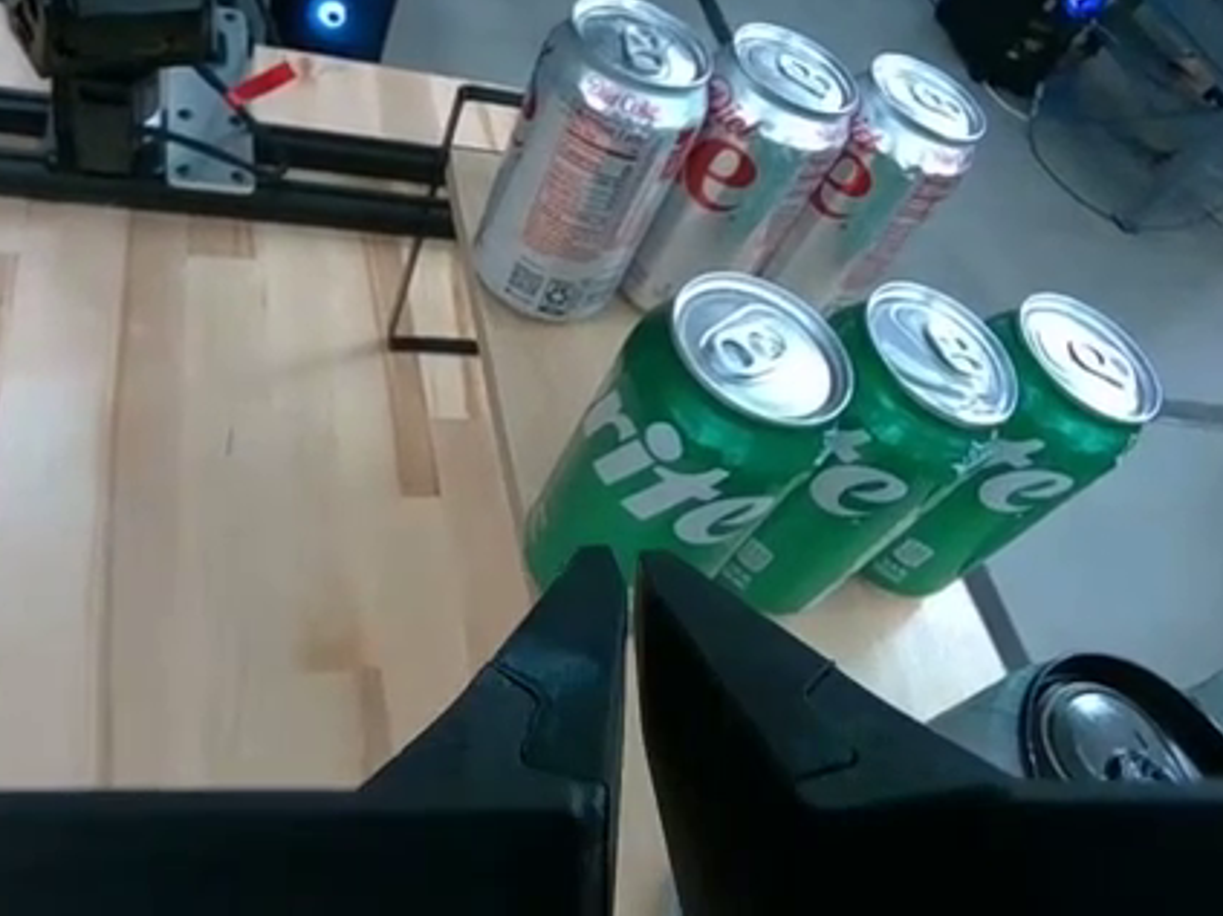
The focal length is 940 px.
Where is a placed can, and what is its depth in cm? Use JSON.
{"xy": [784, 96], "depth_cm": 34.6}
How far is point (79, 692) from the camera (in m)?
0.40
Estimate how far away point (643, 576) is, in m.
0.10
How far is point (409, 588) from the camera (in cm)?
47.6
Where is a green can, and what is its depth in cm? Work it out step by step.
Position in the image: (695, 443)
Endpoints: (595, 399), (773, 502)
Apparent size = sqrt((773 - 595)^2 + (502 - 399)^2) = 206 px
True size: about 5.8 cm
Distance = focal length * true size / apparent size = 940 * 5.8 / 206 = 26.5 cm
